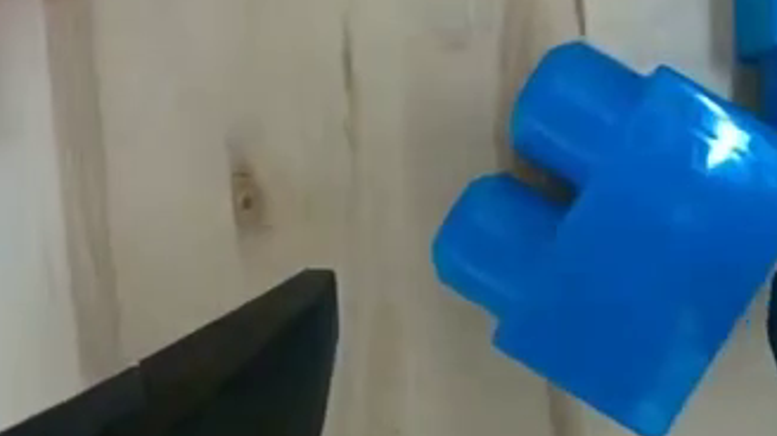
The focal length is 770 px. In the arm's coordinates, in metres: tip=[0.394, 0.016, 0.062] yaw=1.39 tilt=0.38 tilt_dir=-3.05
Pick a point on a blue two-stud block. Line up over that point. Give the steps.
Blue two-stud block: pixel (636, 240)
Spot straight below the gripper: (563, 268)
Offset right in the image ≈ 0.013 m
Offset up in the image ≈ 0.005 m
Image right, in the arm's axes = (cos(yaw), sin(yaw)) = (cos(1.39), sin(1.39)) = (0.180, 0.984)
Image up, in the arm's axes = (-sin(yaw), cos(yaw)) = (-0.984, 0.180)
Move = offset right · image right + offset up · image up = 0.013 · (0.180, 0.984) + 0.005 · (-0.984, 0.180) = (-0.003, 0.014) m
Goal = tip + move = (0.394, 0.016) + (-0.003, 0.014) = (0.391, 0.030) m
Distance to move = √((-0.003)² + 0.014²) = 0.014 m
Already lined up (within 0.02 m)? 0.014 < 0.02, so yes
